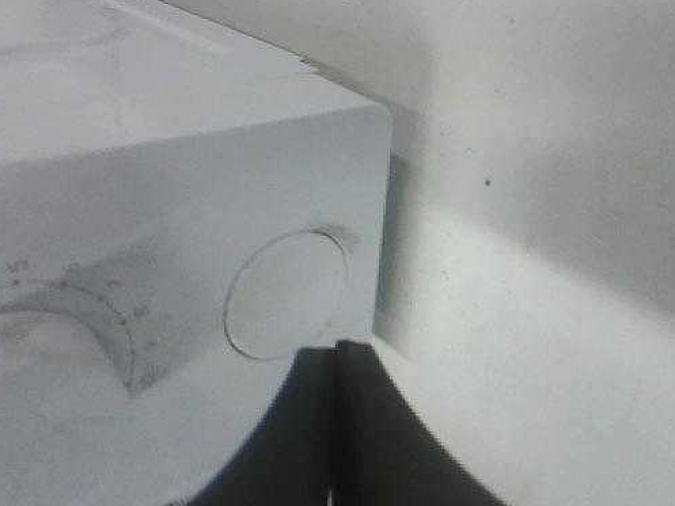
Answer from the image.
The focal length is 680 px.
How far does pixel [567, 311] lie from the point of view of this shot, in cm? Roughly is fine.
about 16 cm

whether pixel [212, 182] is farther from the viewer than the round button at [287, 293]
no

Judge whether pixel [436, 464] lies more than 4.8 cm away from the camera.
yes

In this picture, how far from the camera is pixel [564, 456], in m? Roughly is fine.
about 0.17 m

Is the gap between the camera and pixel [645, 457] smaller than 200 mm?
yes

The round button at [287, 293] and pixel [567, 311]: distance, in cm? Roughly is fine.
about 6 cm

